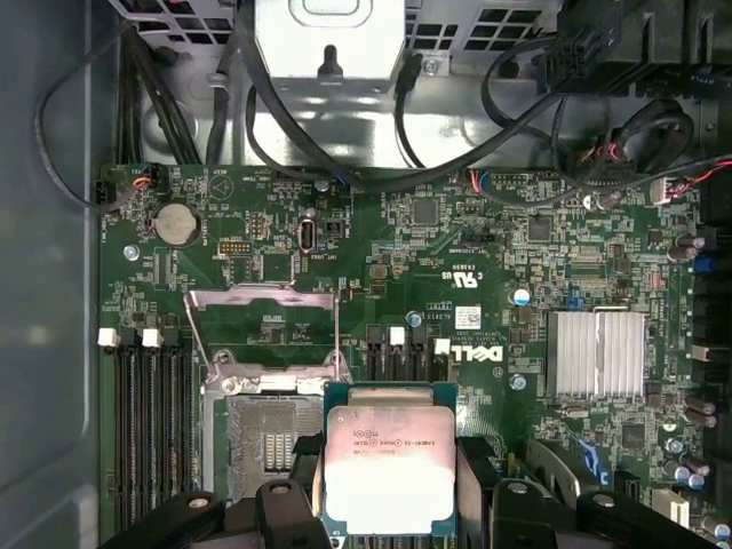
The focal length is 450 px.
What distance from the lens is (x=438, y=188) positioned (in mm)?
230

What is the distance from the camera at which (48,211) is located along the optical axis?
0.191 m

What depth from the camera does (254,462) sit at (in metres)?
0.227

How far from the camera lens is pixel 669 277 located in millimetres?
233

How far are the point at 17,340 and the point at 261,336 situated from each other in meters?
0.099

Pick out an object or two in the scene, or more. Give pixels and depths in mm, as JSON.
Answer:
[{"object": "motherboard", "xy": [458, 241], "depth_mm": 231}, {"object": "cpu", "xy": [390, 462], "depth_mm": 146}, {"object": "open socket", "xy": [265, 440], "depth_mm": 228}]

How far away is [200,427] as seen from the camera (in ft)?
0.747

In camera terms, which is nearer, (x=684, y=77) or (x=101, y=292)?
(x=684, y=77)

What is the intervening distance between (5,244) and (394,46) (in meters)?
0.158

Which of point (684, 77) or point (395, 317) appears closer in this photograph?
point (684, 77)

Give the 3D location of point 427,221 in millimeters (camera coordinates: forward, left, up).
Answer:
(230, -31, 30)

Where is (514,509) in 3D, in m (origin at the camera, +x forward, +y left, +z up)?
(0.096, -0.032, -0.049)

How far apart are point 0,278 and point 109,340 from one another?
0.054 metres

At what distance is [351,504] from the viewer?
0.477 feet

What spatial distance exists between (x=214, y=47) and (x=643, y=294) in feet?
0.844

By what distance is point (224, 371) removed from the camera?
0.730 feet

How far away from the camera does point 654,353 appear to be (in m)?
0.233
